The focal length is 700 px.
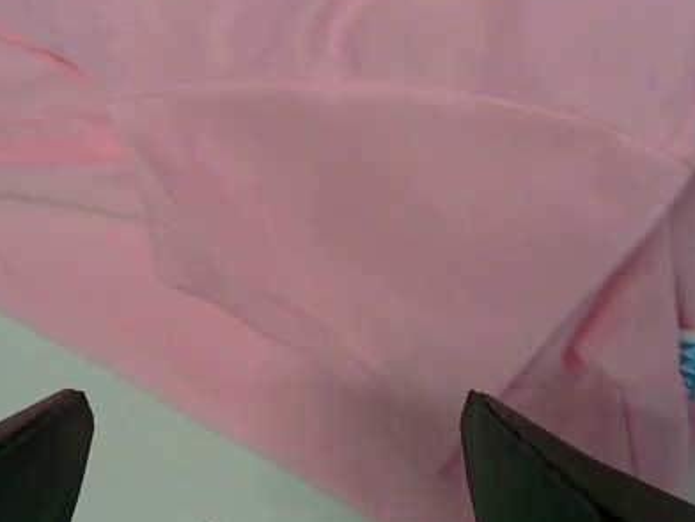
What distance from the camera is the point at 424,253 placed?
23.8 centimetres

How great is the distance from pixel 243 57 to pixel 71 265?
120 mm

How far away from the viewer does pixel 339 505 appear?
0.266 meters

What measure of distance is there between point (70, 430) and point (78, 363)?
189 millimetres

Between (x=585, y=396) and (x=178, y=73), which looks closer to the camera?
(x=585, y=396)

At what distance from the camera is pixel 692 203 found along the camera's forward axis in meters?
0.207

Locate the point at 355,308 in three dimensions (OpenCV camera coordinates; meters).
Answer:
(0.003, 0.017, 0.251)

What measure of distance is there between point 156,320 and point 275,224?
7.1cm

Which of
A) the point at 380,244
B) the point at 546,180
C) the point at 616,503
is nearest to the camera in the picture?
the point at 616,503

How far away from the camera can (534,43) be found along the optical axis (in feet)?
0.709

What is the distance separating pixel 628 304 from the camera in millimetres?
217

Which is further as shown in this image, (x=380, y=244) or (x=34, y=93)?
(x=34, y=93)

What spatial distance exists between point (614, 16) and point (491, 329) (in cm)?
9.9

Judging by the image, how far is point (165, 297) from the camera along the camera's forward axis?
28.1 centimetres

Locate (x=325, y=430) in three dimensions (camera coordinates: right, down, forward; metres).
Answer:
(-0.009, 0.065, 0.263)

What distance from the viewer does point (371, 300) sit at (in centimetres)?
24.8

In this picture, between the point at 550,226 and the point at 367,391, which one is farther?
the point at 367,391

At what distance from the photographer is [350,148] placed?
0.242 meters

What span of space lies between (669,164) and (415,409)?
113mm

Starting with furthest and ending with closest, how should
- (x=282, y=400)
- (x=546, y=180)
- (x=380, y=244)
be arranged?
(x=282, y=400) > (x=380, y=244) > (x=546, y=180)

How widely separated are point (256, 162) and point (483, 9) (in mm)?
92

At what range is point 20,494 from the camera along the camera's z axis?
0.348 ft

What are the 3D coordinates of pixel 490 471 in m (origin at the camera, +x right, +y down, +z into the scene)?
(0.027, 0.039, 0.128)
